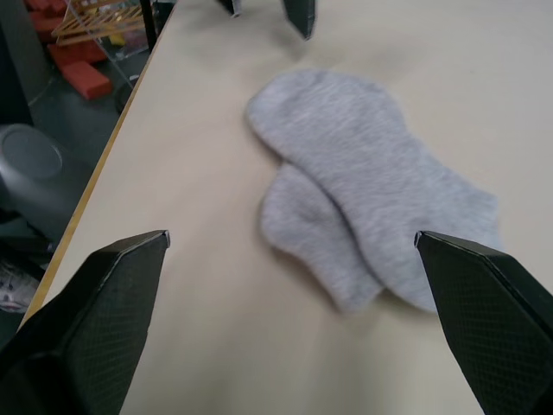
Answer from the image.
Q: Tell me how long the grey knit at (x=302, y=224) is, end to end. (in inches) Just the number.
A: 2.7
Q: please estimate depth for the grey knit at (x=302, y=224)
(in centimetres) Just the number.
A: 15.1
